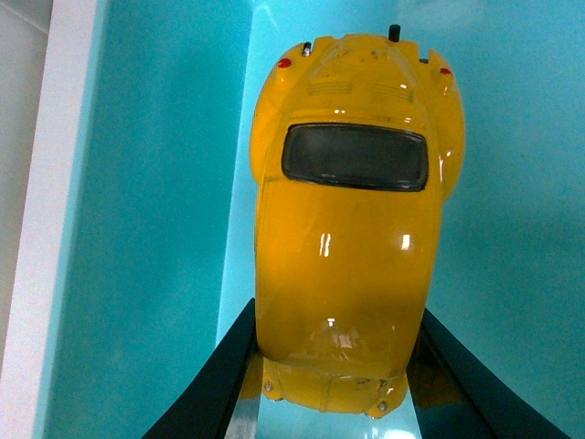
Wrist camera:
Prompt: From this vantage point, how far off is the point at (x=118, y=62)? A rough figure will do.
Response: Around 132 mm.

Prompt: the depth at the point at (x=71, y=294)? A rough figure will do.
Response: Around 121 mm.

Prompt: Could you estimate how far the point at (x=403, y=254) is from the camera? A rough figure will do.
Response: Around 69 mm.

Prompt: Between the point at (x=292, y=257) and the point at (x=84, y=308), what's closest to the camera?
Response: The point at (x=292, y=257).

